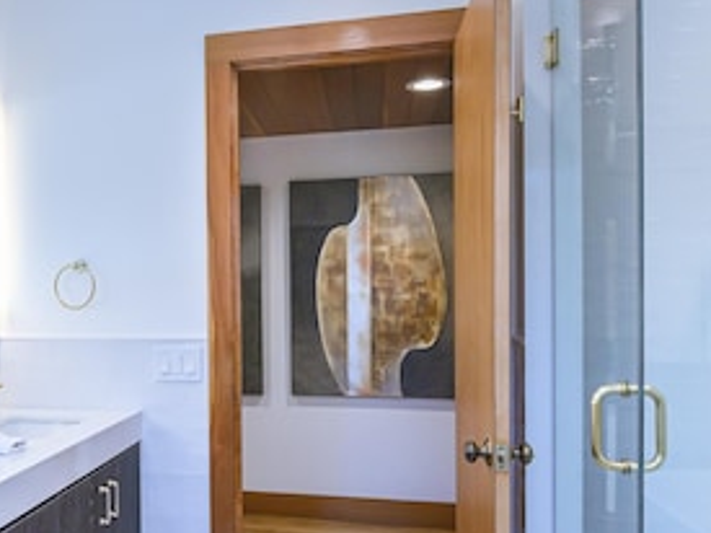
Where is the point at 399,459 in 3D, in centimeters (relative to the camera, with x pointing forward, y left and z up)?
(391, -20, -107)

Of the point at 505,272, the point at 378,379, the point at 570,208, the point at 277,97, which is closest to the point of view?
the point at 505,272

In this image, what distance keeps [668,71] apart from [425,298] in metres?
1.79

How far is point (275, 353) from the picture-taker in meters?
3.96

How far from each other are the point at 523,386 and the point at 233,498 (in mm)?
1006

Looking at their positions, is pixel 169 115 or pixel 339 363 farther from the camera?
pixel 339 363

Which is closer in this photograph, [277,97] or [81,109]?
[81,109]

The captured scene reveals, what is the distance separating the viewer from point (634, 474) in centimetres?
192

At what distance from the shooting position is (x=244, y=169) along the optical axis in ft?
13.1

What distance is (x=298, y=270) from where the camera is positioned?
156 inches

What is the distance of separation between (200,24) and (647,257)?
1.65 meters

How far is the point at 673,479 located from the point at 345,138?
2.35m

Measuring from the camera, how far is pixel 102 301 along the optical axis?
232 cm

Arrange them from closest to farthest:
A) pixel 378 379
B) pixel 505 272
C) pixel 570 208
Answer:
pixel 505 272 → pixel 570 208 → pixel 378 379

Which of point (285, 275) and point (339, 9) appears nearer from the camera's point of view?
point (339, 9)

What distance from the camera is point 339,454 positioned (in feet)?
12.9

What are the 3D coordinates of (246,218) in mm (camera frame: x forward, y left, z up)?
(3970, 661, 276)

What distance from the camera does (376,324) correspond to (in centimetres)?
391

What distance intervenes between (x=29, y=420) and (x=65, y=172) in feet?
2.97

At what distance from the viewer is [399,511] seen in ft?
12.7

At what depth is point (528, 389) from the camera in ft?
7.13

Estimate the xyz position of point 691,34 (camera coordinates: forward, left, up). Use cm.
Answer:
(242, -96, 69)

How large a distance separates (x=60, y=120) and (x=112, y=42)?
337 millimetres
